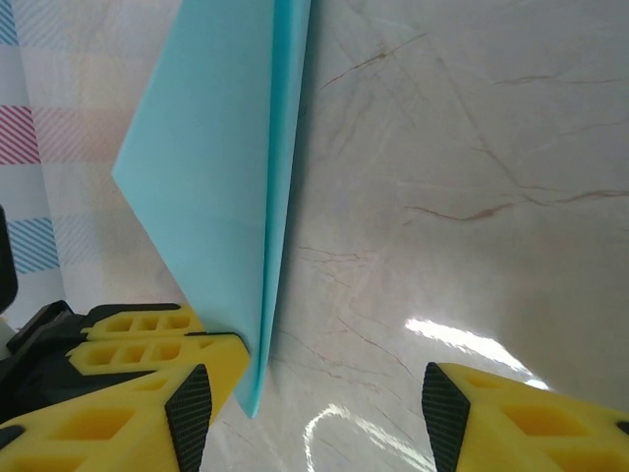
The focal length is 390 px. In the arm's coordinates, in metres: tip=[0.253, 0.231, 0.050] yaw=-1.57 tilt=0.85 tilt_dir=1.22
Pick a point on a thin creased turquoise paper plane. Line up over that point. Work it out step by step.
Thin creased turquoise paper plane: pixel (187, 176)
Going straight down, the gripper lands at: (412, 330)
Error right in the image ≈ -0.055 m
Error up in the image ≈ 0.048 m
Image right, in the arm's axes = (cos(yaw), sin(yaw)) = (cos(-1.57), sin(-1.57)) = (0.001, -1.000)
Image up, in the arm's axes = (-sin(yaw), cos(yaw)) = (1.000, 0.001)
Move = error right * image right + error up * image up = -0.055 * (0.001, -1.000) + 0.048 * (1.000, 0.001) = (0.048, 0.055) m
Goal = tip + move = (0.253, 0.231) + (0.048, 0.055) = (0.301, 0.286) m
Distance to move = sqrt(0.048^2 + 0.055^2) = 0.073 m
Already lined up (within 0.02 m)? 0.073 >= 0.02, so no
